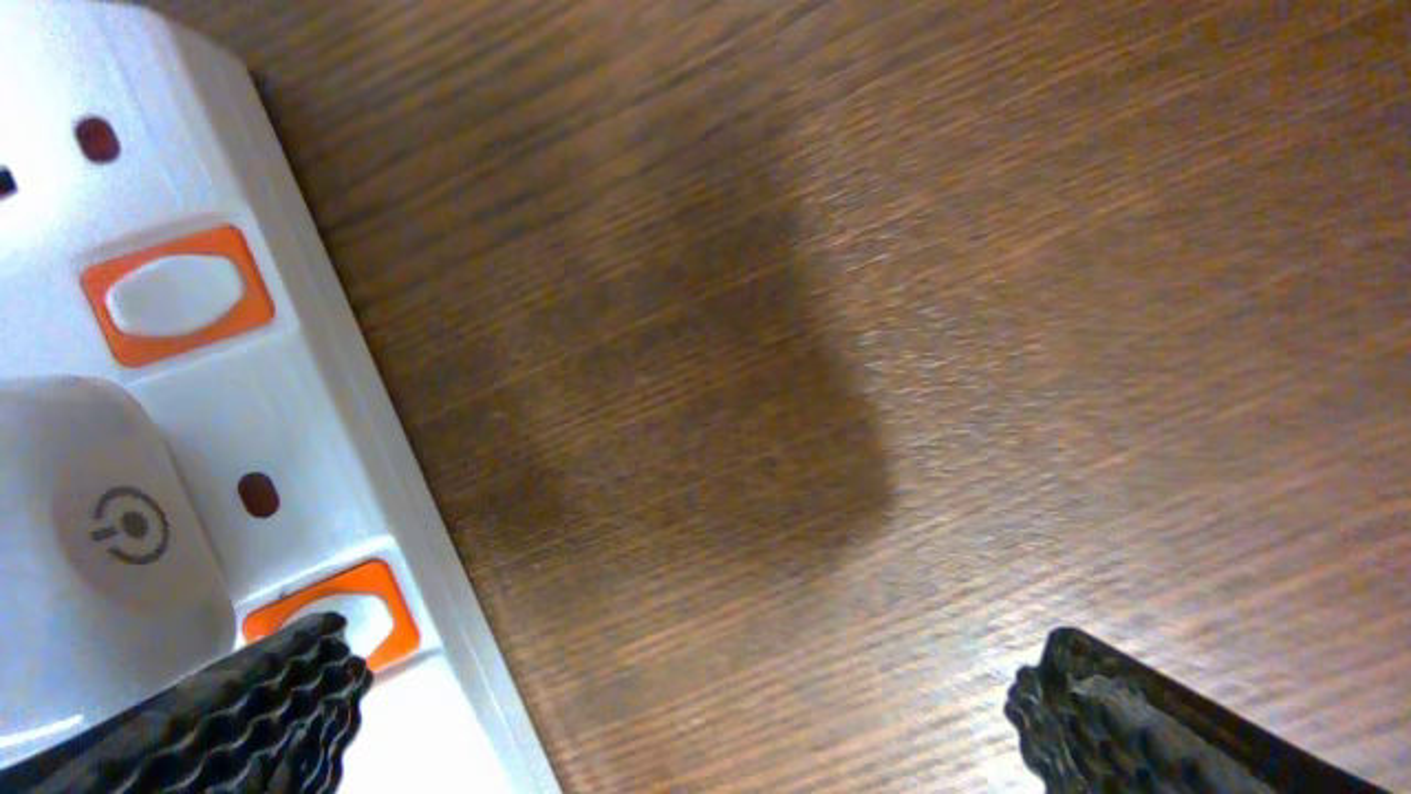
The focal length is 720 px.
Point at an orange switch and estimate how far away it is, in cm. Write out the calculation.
Position in the image: (179, 296)
Endpoints: (160, 245), (195, 348)
Size in the image = √((195 − 160)² + (348 − 245)²) = 109 px
True size ≈ 1.6 cm
Distance = focal length × true size ÷ size in the image = 720 × 1.6 ÷ 109 = 10.6 cm
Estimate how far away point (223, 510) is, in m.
0.103
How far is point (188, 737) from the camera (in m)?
0.066
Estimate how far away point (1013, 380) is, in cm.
12.3
